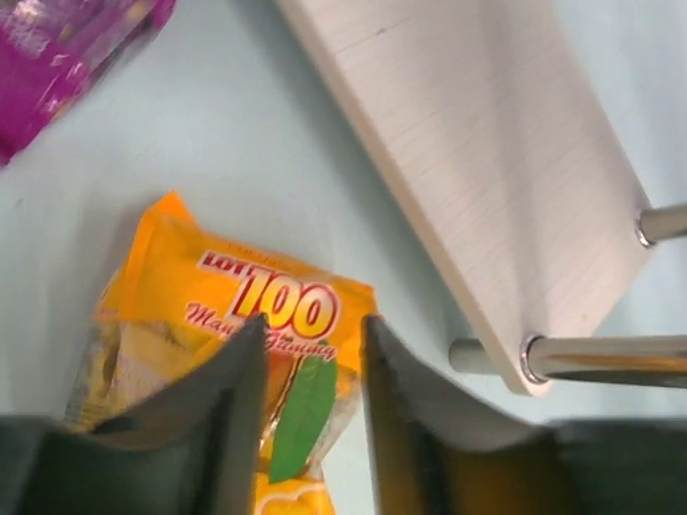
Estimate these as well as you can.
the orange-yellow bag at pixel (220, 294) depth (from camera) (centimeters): 22.0
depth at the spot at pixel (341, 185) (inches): 13.5
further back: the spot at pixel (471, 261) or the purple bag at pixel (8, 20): spot at pixel (471, 261)
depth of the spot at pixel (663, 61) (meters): 0.584
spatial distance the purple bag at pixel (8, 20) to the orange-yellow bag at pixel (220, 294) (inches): 5.5
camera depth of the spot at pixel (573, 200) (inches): 14.2
